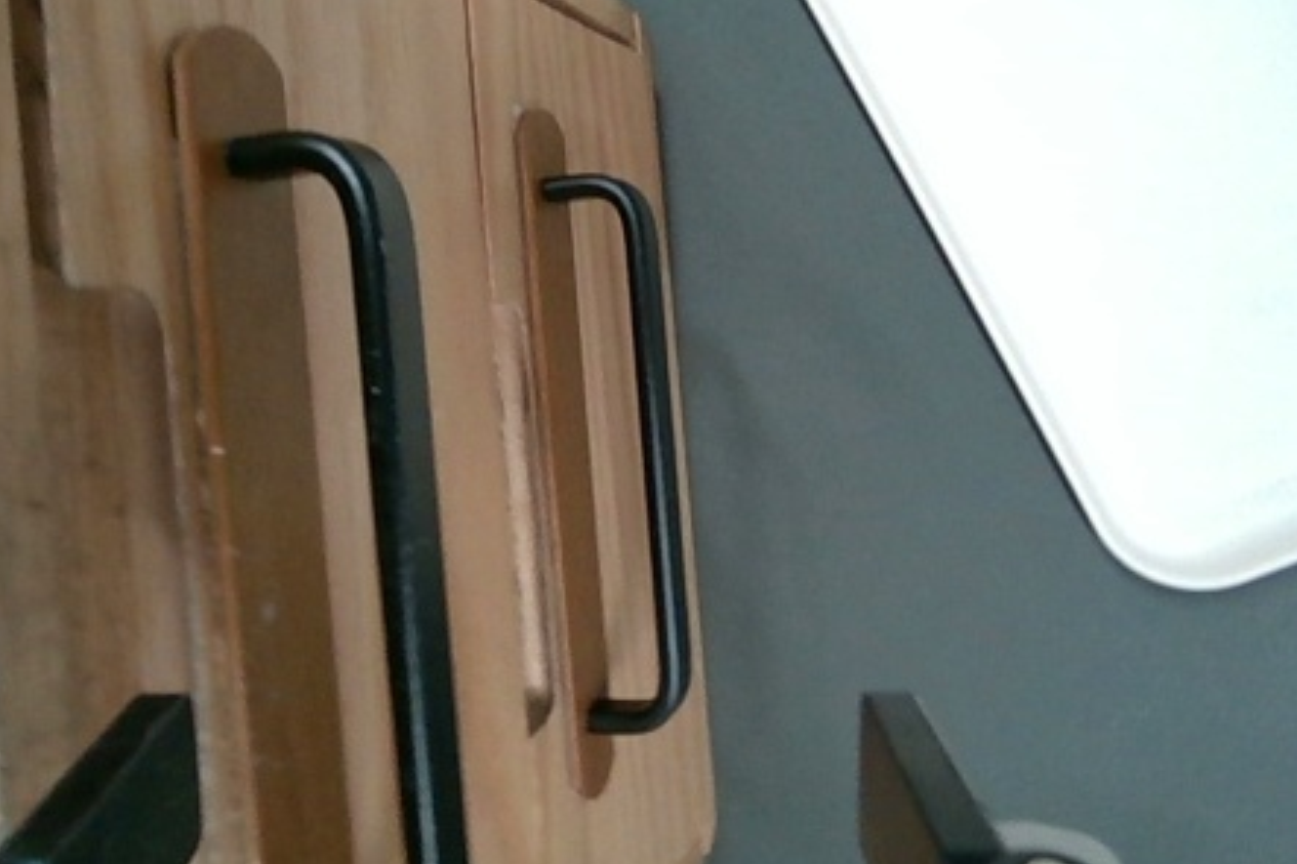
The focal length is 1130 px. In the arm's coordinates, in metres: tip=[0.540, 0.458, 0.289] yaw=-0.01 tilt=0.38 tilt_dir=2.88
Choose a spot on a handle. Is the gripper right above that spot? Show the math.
Handle: pixel (370, 191)
Going straight down, the gripper lands at: (856, 430)
Error right in the image: about -0.040 m
Error up in the image: about 0.076 m
Image right, in the arm's axes = (cos(yaw), sin(yaw)) = (cos(-0.01), sin(-0.01)) = (1.000, -0.010)
Image up, in the arm's axes = (-sin(yaw), cos(yaw)) = (0.010, 1.000)
Move = error right * image right + error up * image up = -0.040 * (1.000, -0.010) + 0.076 * (0.010, 1.000) = (-0.039, 0.076) m
New position = tip + move = (0.540, 0.458) + (-0.039, 0.076) = (0.501, 0.534) m
Length of the move = sqrt((-0.039)^2 + 0.076^2) = 0.085 m
Lined up (within 0.02 m)? 0.085 >= 0.02, so no
